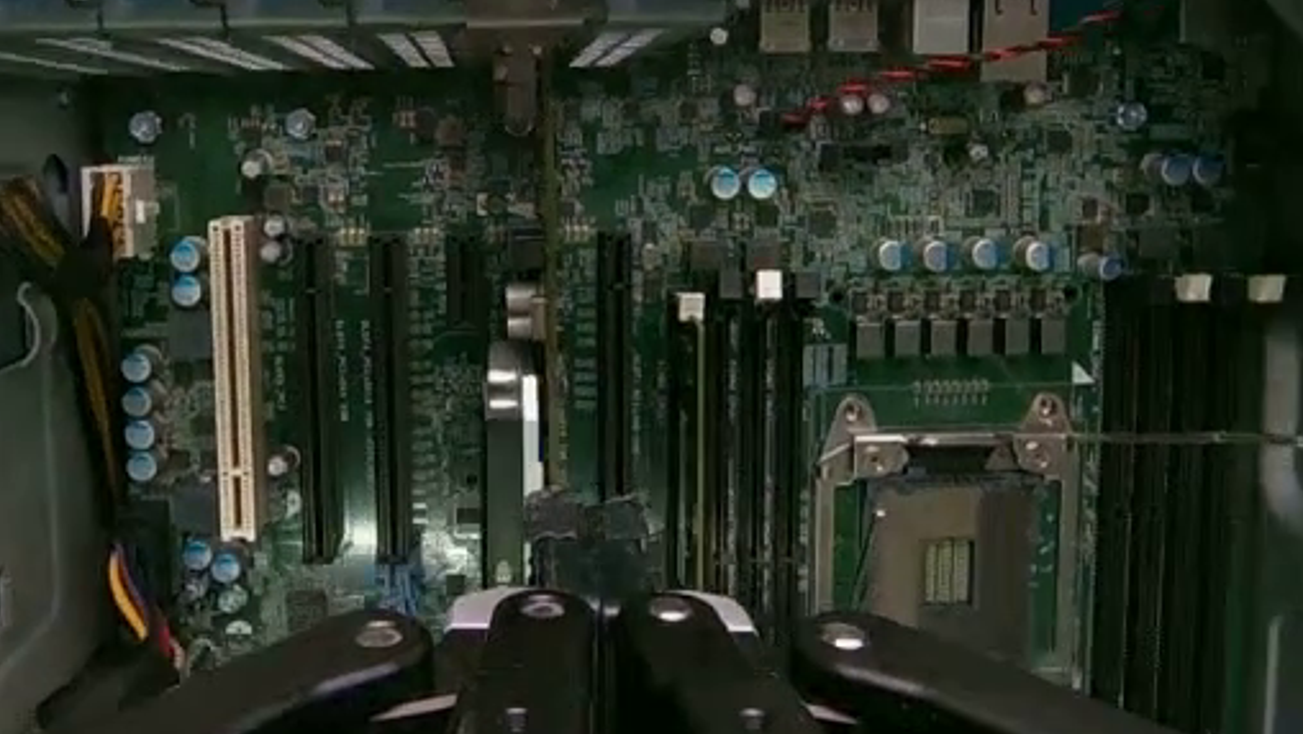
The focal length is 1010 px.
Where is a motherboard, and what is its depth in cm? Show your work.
Position in the image: (729, 311)
Endpoints: (121, 315), (1106, 332)
Size in the image = sqrt((1106 - 121)^2 + (332 - 315)^2) = 985 px
True size ≈ 27.5 cm
Distance = focal length * true size / size in the image = 1010 * 27.5 / 985 = 28.2 cm
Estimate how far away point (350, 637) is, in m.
0.100
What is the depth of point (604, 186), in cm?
27.6
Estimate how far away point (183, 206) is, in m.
0.273
